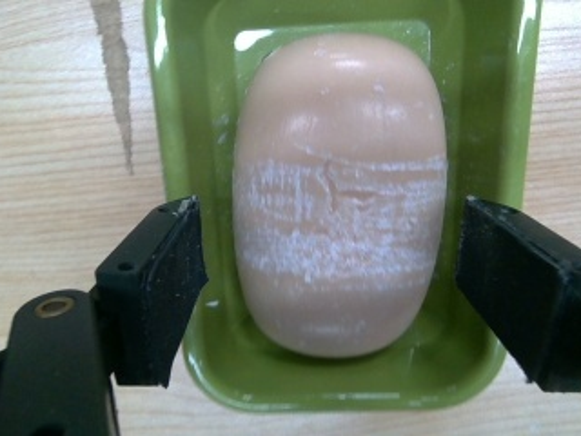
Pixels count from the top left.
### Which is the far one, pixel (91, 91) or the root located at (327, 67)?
I can't see the root here.

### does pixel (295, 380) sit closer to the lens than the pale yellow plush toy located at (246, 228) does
I can't answer that: there isn't a pale yellow plush toy in the photo.

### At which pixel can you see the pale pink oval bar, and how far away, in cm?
(338, 193), 7.7 centimetres

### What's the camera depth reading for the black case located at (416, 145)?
I'd need a view that shows the black case, and this one doesn't.

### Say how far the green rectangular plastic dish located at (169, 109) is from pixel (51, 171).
Roughly 7.0 centimetres.

